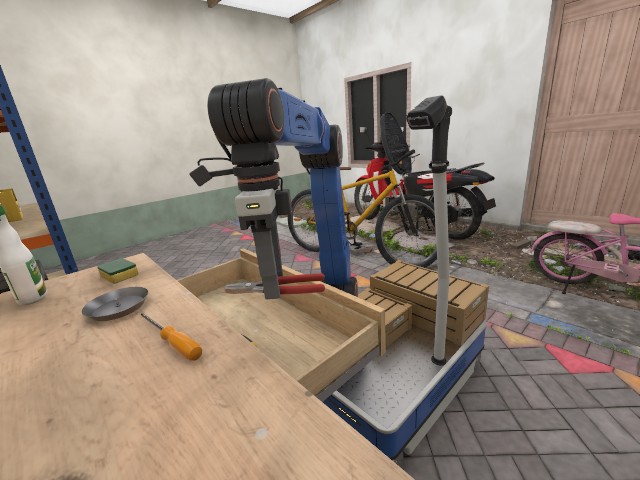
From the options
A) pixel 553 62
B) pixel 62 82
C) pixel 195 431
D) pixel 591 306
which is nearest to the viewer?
pixel 195 431

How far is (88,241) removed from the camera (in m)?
3.644

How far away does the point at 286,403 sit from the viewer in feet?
1.308

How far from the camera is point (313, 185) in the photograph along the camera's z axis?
37.05 inches

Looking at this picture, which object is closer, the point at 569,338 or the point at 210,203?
the point at 569,338

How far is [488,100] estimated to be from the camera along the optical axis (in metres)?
3.264

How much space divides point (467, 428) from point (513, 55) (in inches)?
132.18

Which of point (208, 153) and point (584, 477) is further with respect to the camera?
point (208, 153)

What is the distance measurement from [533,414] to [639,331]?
1013mm

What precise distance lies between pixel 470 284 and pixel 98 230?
405.2cm

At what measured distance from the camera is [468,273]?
2537 mm

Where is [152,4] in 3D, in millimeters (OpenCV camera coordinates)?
(-1971, -2771, 3619)

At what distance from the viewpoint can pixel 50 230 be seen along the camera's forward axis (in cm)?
106.6

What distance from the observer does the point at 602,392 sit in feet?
4.538

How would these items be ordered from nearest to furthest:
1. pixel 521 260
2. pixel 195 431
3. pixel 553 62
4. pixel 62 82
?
1. pixel 195 431
2. pixel 521 260
3. pixel 553 62
4. pixel 62 82

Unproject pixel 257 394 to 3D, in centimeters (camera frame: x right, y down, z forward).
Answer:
(-8.5, 20.9, 41.6)

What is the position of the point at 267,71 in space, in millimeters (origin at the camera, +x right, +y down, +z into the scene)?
(-814, -2612, 4768)

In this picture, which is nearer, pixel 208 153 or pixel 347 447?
pixel 347 447

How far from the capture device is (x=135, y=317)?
2.060ft

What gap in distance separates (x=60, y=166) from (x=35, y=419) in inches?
156.12

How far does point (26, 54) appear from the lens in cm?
301.6

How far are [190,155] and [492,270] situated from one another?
3900 mm

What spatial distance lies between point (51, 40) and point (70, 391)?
4.202 metres
